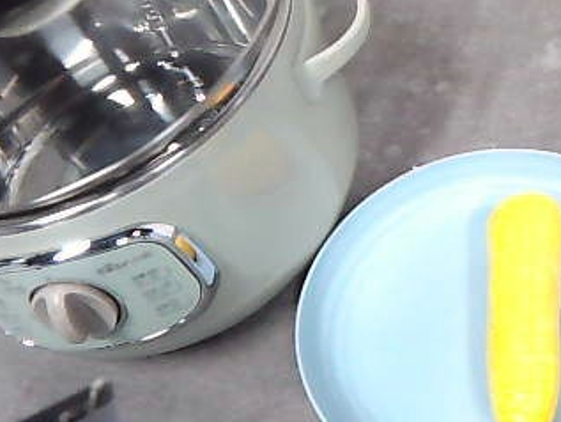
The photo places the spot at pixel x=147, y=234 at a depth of 37.5 cm.
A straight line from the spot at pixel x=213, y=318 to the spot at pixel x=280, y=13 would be 15.9 cm long.
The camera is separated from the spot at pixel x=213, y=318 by 42.5 cm.
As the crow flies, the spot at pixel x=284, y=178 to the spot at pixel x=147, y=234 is 7.5 cm.
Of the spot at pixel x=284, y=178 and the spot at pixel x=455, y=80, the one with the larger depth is the spot at pixel x=455, y=80.
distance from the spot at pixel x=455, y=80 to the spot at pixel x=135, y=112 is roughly 21.2 cm
